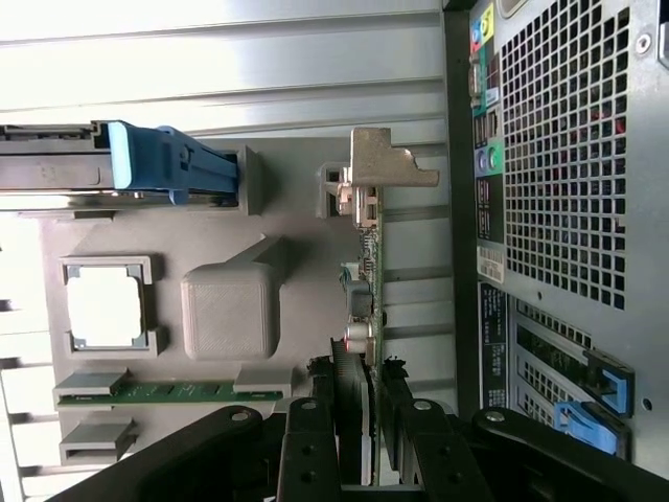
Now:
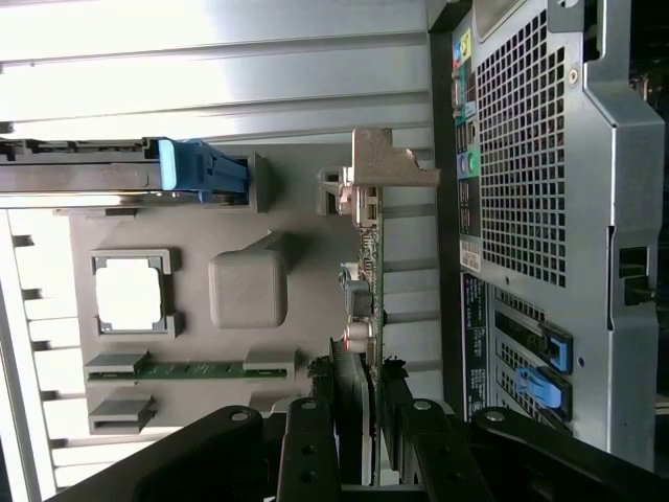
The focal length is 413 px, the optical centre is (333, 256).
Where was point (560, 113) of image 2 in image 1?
[621, 92]
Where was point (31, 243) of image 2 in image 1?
[0, 248]
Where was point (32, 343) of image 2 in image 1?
[1, 360]
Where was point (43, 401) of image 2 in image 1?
[12, 424]
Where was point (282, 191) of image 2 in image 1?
[278, 191]
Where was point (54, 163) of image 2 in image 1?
out of view
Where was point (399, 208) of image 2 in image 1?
[406, 210]
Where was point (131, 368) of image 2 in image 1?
[107, 390]
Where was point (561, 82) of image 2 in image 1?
[624, 52]
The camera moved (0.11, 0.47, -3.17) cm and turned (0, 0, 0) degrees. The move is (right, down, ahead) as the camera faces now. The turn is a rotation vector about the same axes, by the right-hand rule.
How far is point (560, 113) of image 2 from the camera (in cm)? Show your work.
Match in image 1: (621, 92)
Lens distortion: small
Corrected for the turn = (621, 92) rotated by (0, 0, 0) degrees = (621, 92)
Parallax in x = 621 - 560 = 61 px
Pixels from centre = 621 - 333 = 288 px
Depth = (focal length * move right - pixels from centre * move ahead) / parallax = (413 * 0.11 - 288 * (-3.17)) / 61 = (45.43 - (-912.96)) / 61 = 958.39 / 61 = 15.7 cm
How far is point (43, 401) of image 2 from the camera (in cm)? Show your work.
Match in image 1: (12, 424)
Lens distortion: small
Corrected for the turn = (12, 424) rotated by (0, 0, 0) degrees = (12, 424)
Parallax in x = 12 - 43 = -31 px
Pixels from centre = 12 - 333 = -321 px
Depth = (focal length * move right - pixels from centre * move ahead) / parallax = (413 * 0.11 - (-321) * (-3.17)) / (-31) = (45.43 - 1017.57) / (-31) = -972.14 / (-31) = 31.4 cm
